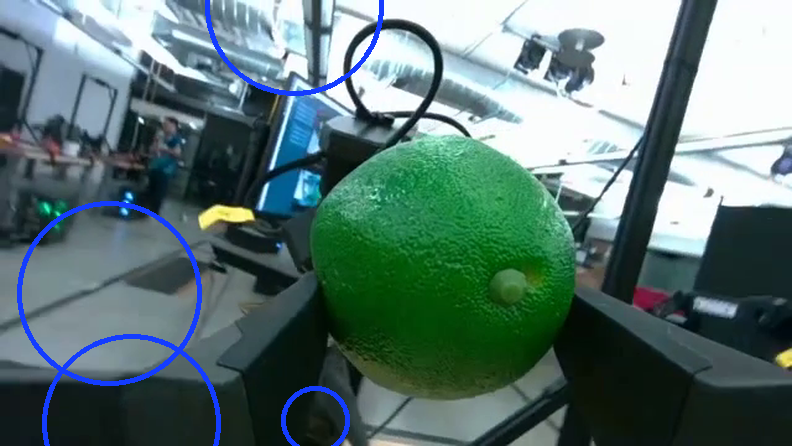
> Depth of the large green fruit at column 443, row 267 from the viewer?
7.9 centimetres.
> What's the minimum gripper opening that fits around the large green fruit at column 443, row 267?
5.7 centimetres.
